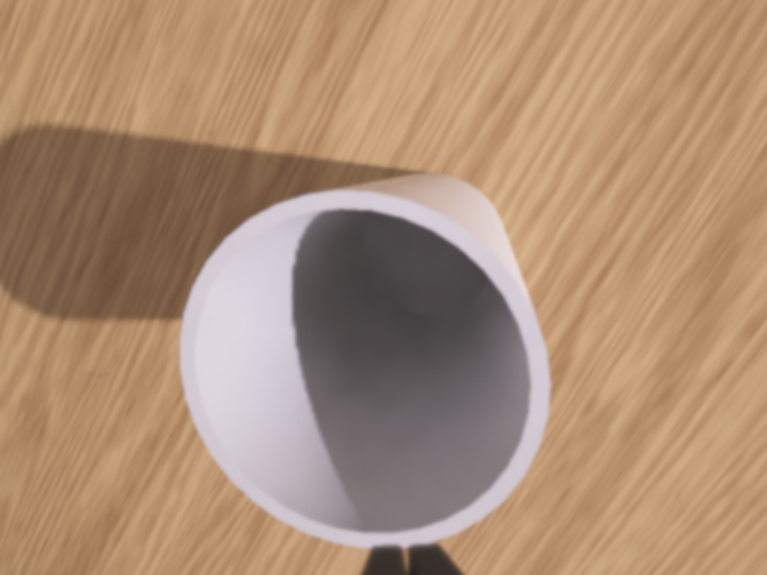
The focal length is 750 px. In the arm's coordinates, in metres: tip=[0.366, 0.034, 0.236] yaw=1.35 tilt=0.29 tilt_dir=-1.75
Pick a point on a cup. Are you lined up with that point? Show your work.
Cup: at (369, 361)
Going straight down, the gripper lands at: (483, 259)
Gap right in the picture ~ -0.026 m
Gap up in the picture ~ -0.019 m
Picture right, in the arm's axes = (cos(yaw), sin(yaw)) = (cos(1.35), sin(1.35)) = (0.219, 0.976)
Picture up, in the arm's axes = (-sin(yaw), cos(yaw)) = (-0.976, 0.219)
Move = gap right * picture right + gap up * picture up = -0.026 * (0.219, 0.976) + (-0.019) * (-0.976, 0.219) = (0.013, -0.030) m
Goal = tip + move = (0.366, 0.034) + (0.013, -0.030) = (0.379, 0.004) m
Distance to move = sqrt(0.013**2 + (-0.030)**2) = 0.033 m
Lined up (within 0.02 m)? 0.033 >= 0.02, so no
